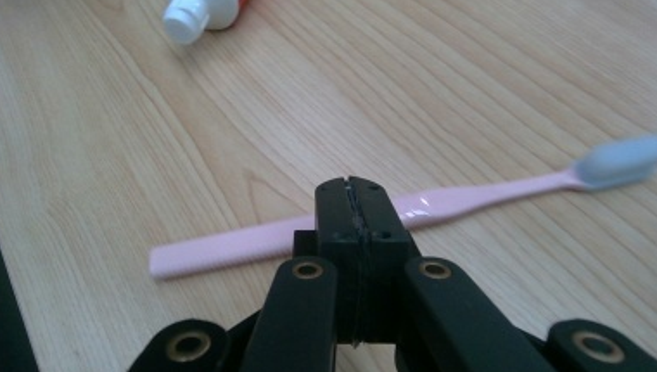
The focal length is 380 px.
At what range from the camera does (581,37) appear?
0.572 ft

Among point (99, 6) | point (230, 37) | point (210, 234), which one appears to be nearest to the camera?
point (210, 234)

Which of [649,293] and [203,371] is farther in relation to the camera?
[649,293]

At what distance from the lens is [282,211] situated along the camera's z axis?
0.483 ft

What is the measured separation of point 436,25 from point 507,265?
119mm

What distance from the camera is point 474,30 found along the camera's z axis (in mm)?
181

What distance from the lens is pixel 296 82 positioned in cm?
17.6

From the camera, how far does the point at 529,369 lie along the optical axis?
0.160ft

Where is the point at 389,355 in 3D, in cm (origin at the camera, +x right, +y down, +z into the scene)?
(2.0, 5.5, 12.2)

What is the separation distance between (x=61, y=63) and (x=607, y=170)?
0.256 metres

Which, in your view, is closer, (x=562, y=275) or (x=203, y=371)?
(x=203, y=371)

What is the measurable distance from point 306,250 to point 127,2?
0.210 m

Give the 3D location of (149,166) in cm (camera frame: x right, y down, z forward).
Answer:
(-7.8, -0.8, 16.1)

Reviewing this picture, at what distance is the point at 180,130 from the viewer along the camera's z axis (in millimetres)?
169

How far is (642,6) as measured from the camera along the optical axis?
17.9cm

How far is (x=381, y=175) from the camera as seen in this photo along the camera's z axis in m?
0.151

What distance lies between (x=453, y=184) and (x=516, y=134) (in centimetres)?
3.5

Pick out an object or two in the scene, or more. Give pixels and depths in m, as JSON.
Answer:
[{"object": "toothbrush", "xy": [234, 243], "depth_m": 0.141}, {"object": "toothpaste cap", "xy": [189, 9], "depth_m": 0.166}]
